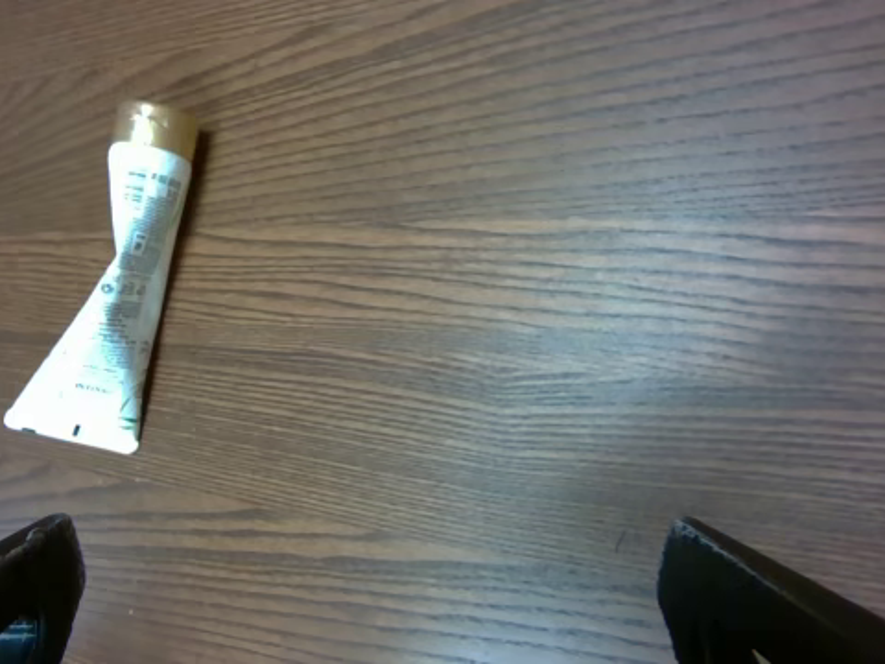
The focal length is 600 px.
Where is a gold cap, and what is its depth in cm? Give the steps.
Position in the image: (157, 126)
Endpoints: (116, 117), (196, 138)
Size in pixels = √((196 - 116)² + (138 - 117)²) = 83 px
True size ≈ 4.8 cm
Depth = focal length × true size / size in pixels = 600 × 4.8 / 83 = 34.7 cm
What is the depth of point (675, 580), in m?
0.09
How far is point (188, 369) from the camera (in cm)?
37.3
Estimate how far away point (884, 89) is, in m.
0.24
